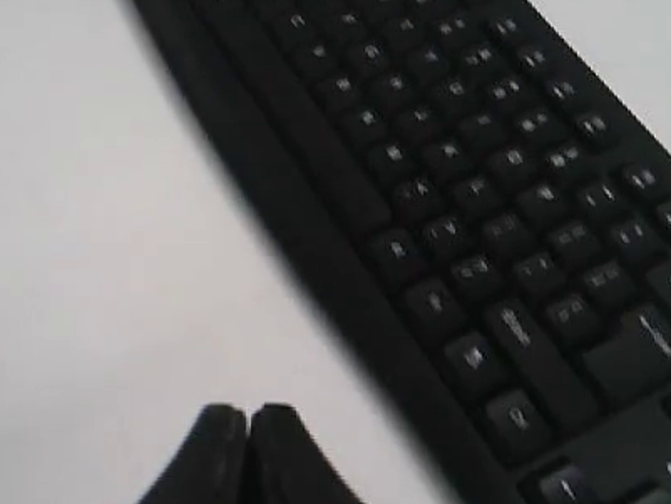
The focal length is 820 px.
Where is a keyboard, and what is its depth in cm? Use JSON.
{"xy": [559, 308], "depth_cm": 27.6}
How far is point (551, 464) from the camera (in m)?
0.26
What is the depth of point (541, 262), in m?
0.28
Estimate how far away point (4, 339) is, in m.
0.29
